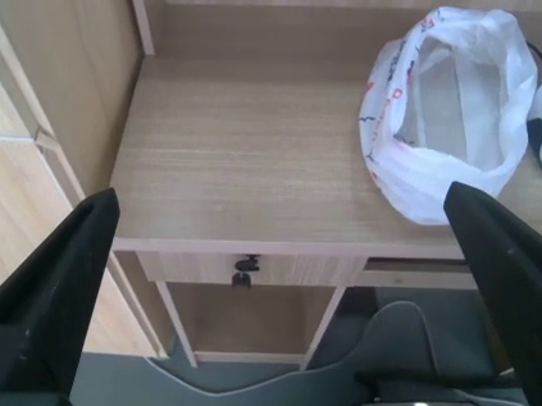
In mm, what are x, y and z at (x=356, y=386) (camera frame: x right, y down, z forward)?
(201, 439, 1023)

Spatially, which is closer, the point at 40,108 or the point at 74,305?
the point at 74,305

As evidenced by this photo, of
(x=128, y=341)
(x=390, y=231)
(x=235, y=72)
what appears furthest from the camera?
(x=128, y=341)

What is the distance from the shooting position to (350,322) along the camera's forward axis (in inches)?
43.80

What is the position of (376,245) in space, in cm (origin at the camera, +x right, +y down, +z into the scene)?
(10.9, 4.6, 46.2)

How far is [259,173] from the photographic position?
1.660 ft

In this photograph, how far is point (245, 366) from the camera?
103.0 centimetres

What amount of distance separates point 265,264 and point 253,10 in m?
0.434

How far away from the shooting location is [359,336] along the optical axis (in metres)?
1.091

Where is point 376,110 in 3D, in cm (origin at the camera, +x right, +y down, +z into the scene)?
(11.9, -10.5, 50.9)

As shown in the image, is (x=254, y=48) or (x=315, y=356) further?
(x=315, y=356)

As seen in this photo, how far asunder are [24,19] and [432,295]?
1.118 metres

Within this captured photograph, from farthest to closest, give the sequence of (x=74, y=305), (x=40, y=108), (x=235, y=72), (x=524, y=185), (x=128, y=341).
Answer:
(x=128, y=341), (x=235, y=72), (x=524, y=185), (x=40, y=108), (x=74, y=305)

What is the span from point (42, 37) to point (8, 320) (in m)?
0.364

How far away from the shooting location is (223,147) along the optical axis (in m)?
0.526

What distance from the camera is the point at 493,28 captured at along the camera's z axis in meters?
0.604

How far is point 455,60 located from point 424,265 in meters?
0.302

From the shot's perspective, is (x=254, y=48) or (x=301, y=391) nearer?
(x=254, y=48)

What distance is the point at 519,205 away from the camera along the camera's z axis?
0.507 m

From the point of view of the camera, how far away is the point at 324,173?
0.513m

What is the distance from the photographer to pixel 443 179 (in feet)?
1.397

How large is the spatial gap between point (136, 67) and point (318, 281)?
1.304ft

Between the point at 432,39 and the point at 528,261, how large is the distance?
1.924 feet
